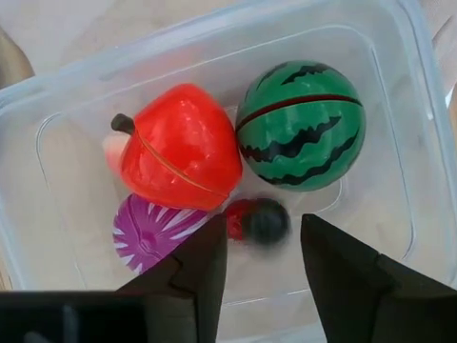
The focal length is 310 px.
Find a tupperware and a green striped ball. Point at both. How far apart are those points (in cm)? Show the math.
Tupperware: pixel (413, 143), depth ≈ 18.2 cm
Green striped ball: pixel (301, 126), depth ≈ 12.1 cm
Gap across the image ≈ 7.8 cm
Depth gap = 18.2 − 12.1 = 6.1 cm
Straight-line distance = √(gap across the image² + depth gap²) = √(7.8² + 6.1²) = 9.9 cm
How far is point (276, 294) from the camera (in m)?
0.205
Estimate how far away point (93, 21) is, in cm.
19.0
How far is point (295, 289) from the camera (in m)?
0.204
